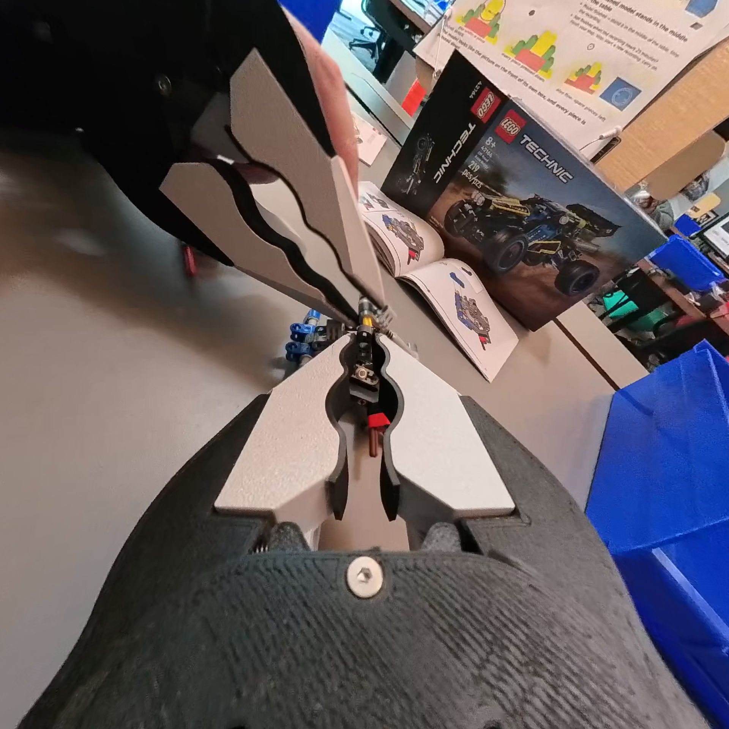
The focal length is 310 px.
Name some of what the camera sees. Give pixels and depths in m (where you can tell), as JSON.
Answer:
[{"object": "small black-and-grey brick assembly", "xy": [365, 366]}, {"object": "grey table", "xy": [98, 374], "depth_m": 0.138}]

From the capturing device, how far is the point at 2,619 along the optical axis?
9.3 cm

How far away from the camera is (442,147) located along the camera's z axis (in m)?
0.32

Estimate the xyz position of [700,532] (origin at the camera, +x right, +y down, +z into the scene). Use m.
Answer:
(0.180, 0.090, 0.164)

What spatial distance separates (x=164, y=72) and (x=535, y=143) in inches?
11.84

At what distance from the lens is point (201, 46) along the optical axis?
0.342 ft

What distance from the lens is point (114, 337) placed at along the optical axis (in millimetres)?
149

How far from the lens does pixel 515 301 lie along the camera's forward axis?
1.185ft

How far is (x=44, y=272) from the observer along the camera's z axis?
149 mm

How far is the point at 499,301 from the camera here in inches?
14.60

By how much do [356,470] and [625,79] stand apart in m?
0.50

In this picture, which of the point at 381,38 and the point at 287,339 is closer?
the point at 287,339

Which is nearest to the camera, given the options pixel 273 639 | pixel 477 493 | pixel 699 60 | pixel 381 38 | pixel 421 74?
pixel 273 639

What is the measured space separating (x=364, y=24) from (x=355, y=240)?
18.654 feet

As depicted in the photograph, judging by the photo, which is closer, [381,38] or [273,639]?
[273,639]

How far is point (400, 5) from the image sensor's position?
1.61m

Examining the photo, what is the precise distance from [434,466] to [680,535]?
0.646 feet

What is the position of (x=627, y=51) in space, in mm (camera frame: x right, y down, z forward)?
(285, -339, 332)
